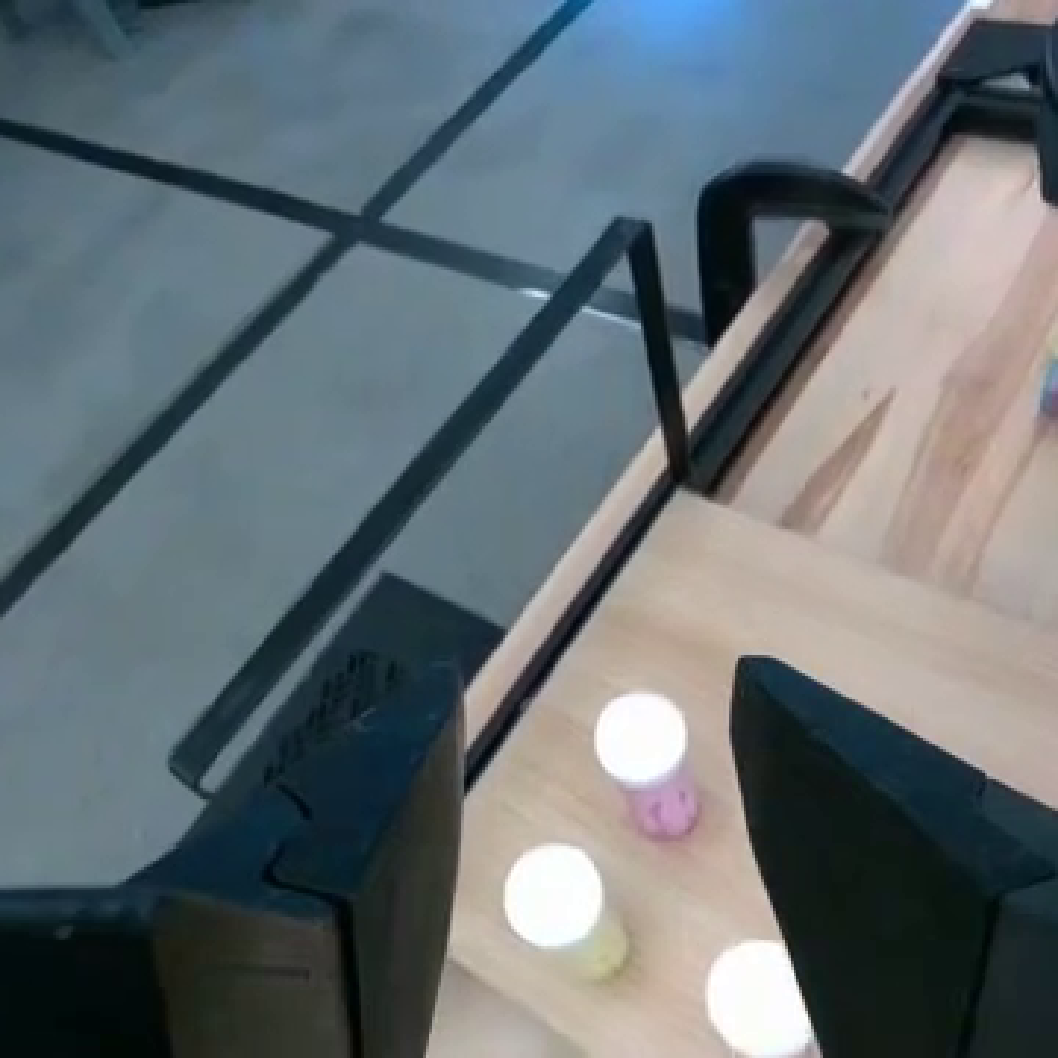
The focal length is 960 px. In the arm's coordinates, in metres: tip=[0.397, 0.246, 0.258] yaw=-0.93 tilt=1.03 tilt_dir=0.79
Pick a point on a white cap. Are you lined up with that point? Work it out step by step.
White cap: at (553, 883)
Going straight down, the gripper lands at: (706, 1004)
Error right in the image ≈ -0.037 m
Error up in the image ≈ 0.031 m
Image right, in the arm's axes = (cos(yaw), sin(yaw)) = (cos(-0.93), sin(-0.93)) = (0.598, -0.802)
Image up, in the arm's axes = (-sin(yaw), cos(yaw)) = (0.802, 0.598)
Move = error right × image right + error up × image up = -0.037 × (0.598, -0.802) + 0.031 × (0.802, 0.598) = (0.003, 0.048) m
New position = tip + move = (0.397, 0.246) + (0.003, 0.048) = (0.400, 0.294) m
Length of the move = √(0.003² + 0.048²) = 0.048 m
Lined up (within 0.02 m)? 0.048 ≥ 0.02, so no
